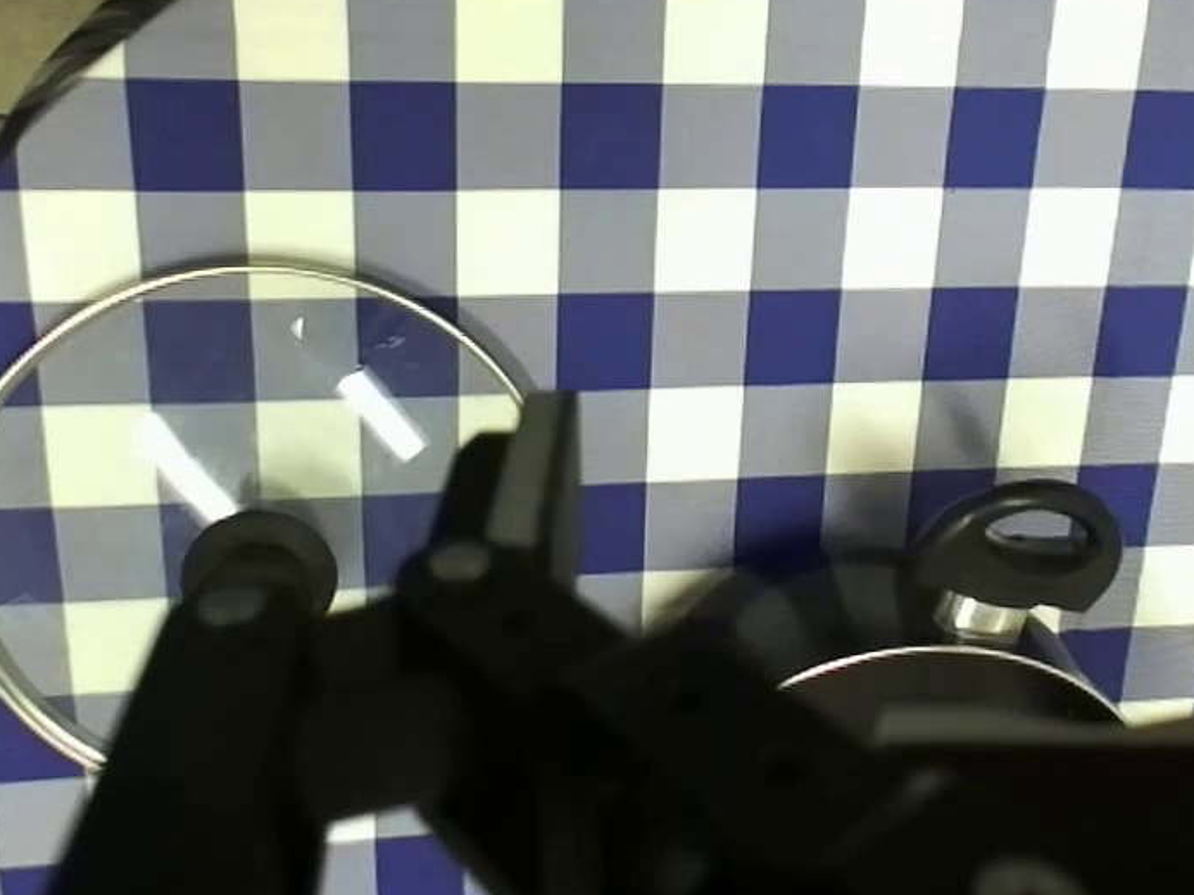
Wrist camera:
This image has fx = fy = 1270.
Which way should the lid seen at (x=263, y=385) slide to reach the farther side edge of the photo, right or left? right
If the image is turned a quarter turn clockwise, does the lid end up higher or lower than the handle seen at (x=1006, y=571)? higher
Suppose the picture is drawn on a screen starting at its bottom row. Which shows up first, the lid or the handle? the handle
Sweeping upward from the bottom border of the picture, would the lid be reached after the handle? yes
